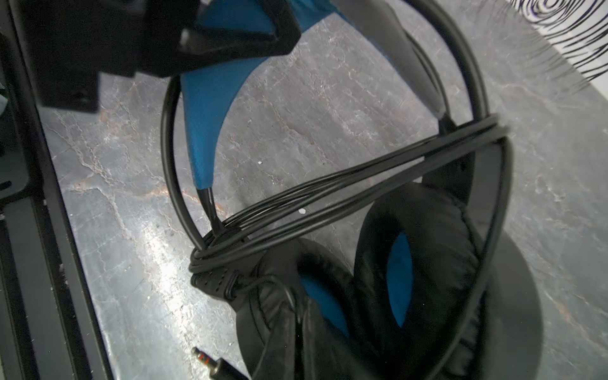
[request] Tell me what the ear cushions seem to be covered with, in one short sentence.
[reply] They seem to be covered in soft black faux leather.
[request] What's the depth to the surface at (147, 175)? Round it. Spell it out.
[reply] Twenty-one centimetres.
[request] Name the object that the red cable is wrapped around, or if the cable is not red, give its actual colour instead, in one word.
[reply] Black
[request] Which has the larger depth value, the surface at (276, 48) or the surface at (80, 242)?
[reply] The surface at (80, 242).
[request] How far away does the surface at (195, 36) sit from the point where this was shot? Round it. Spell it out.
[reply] Ten centimetres.
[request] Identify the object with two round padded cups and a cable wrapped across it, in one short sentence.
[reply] It is a pair of headphones.
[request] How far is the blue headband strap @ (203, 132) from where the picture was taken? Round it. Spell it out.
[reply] Thirteen centimetres.
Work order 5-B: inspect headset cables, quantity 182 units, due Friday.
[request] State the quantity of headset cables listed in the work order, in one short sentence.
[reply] The work order lists 182 units.
